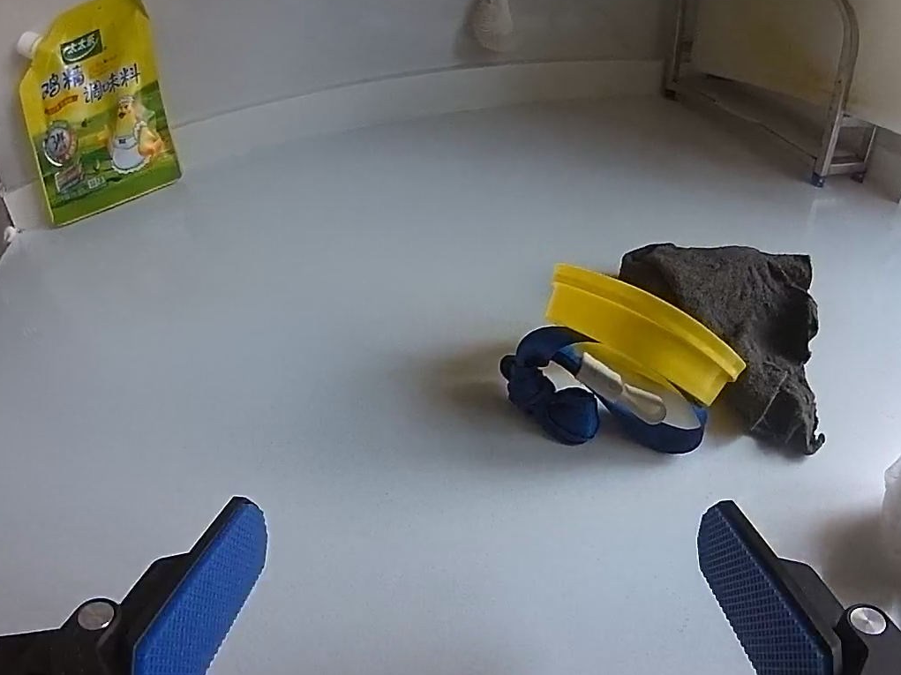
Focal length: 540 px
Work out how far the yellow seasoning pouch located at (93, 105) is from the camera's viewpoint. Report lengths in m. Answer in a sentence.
The yellow seasoning pouch located at (93, 105) lies at roughly 0.314 m from the camera.
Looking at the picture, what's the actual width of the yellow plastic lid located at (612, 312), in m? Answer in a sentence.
The width across the yellow plastic lid located at (612, 312) works out to 0.020 m.
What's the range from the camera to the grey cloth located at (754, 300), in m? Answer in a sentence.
From where the picture was taken, the grey cloth located at (754, 300) is about 0.227 m away.
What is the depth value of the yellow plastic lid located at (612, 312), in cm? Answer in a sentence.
The camera is separated from the yellow plastic lid located at (612, 312) by 16.3 cm.
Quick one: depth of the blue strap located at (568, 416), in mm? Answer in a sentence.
The estimated depth of the blue strap located at (568, 416) from the camera is 193 mm.
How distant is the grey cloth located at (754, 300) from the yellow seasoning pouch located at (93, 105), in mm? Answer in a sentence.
A string stretched from the yellow seasoning pouch located at (93, 105) to the grey cloth located at (754, 300) would measure 475 mm.
